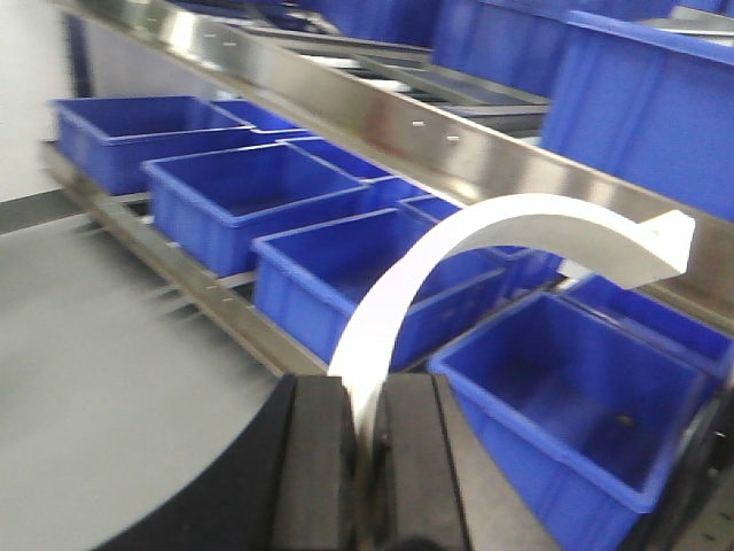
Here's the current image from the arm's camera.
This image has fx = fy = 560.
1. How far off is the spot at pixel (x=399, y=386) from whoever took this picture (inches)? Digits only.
4.1
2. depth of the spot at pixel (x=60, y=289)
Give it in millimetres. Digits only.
1803
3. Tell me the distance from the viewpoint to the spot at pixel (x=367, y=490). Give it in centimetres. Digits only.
10.0
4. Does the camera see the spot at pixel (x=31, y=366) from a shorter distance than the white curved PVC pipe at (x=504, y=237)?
nope
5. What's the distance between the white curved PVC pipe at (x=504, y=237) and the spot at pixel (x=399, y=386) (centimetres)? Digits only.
7.9
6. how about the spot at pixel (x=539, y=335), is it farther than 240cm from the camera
nope
